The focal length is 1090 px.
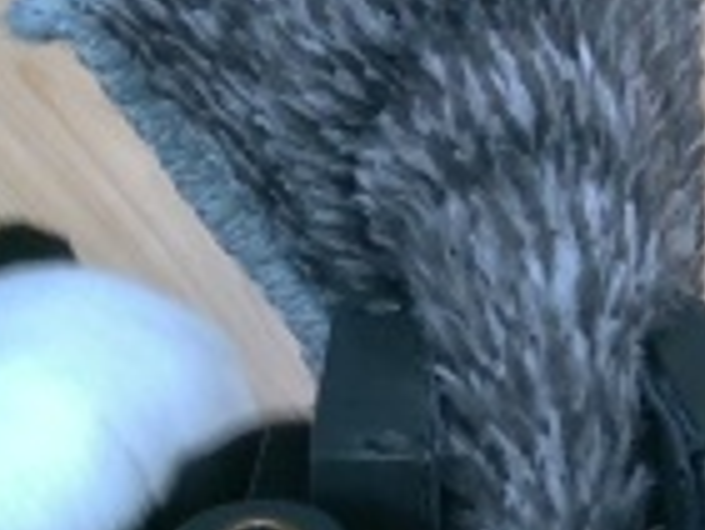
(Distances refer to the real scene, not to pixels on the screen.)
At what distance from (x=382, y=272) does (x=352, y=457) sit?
24mm

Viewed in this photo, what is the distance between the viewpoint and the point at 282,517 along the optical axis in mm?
73

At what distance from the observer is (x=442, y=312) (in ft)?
0.291

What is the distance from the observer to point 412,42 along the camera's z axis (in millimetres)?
93

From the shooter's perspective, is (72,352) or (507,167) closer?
(507,167)

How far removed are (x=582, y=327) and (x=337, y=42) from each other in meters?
0.032

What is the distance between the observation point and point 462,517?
0.082m

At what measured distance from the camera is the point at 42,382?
0.702 ft

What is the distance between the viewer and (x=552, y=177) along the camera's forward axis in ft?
0.294

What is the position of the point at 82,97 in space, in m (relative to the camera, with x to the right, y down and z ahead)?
(-0.093, -0.058, 0.387)

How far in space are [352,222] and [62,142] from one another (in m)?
0.300

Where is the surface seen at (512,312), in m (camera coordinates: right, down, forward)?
(0.013, 0.004, 0.086)

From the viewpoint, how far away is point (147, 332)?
0.231 meters

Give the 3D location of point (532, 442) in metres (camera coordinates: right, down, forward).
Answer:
(0.014, 0.014, 0.083)

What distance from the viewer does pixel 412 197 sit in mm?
92

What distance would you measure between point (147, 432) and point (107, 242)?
152 millimetres

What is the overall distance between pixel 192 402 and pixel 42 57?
0.220 m

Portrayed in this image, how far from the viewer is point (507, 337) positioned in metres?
0.086
